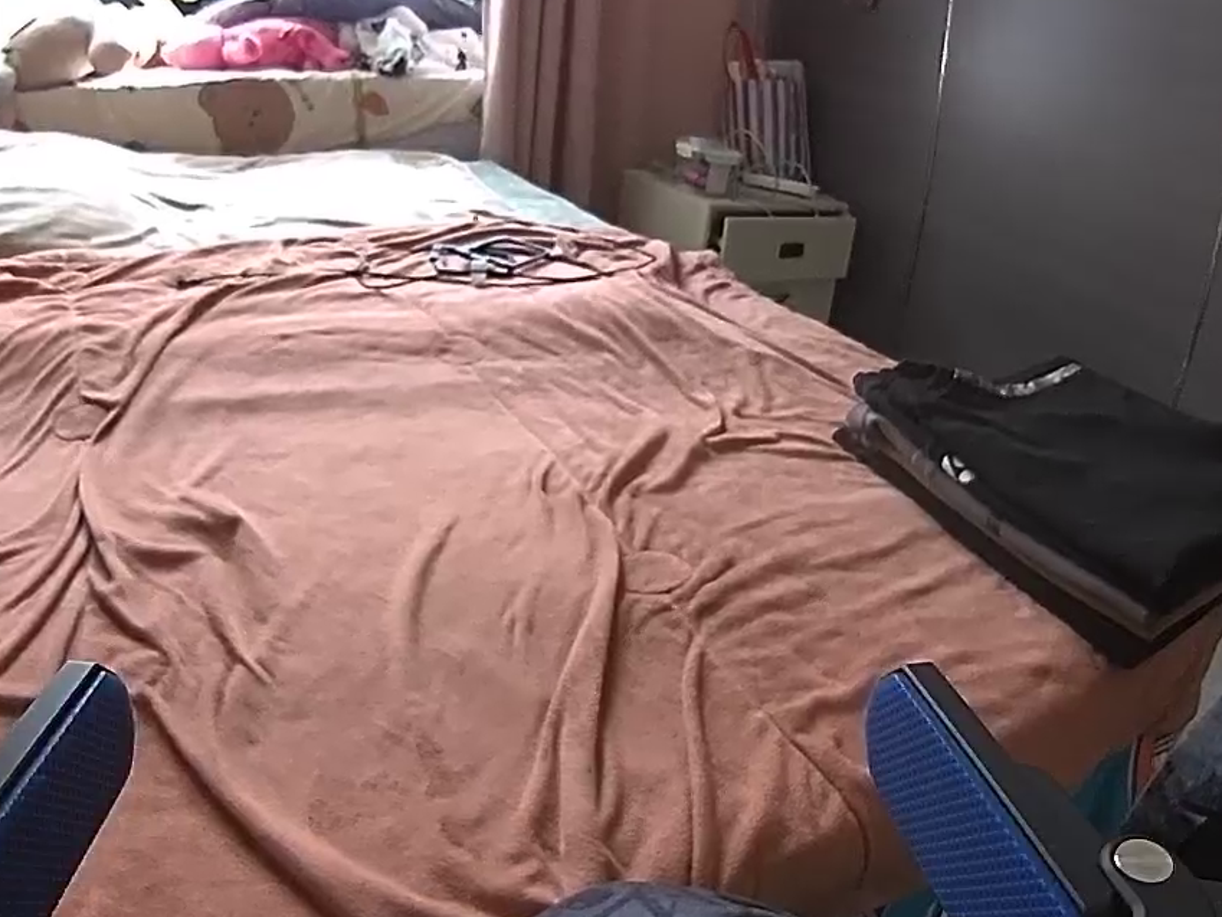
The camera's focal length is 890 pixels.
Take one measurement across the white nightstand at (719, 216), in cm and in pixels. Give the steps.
Actual size ≈ 53.4 cm
Edge pixels: (625, 178), (847, 268)
Size in pixels = √((847 - 625)² + (268 - 178)²) = 240 px
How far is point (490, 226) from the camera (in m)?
1.189
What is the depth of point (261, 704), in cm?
41.9
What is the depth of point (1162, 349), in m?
1.219
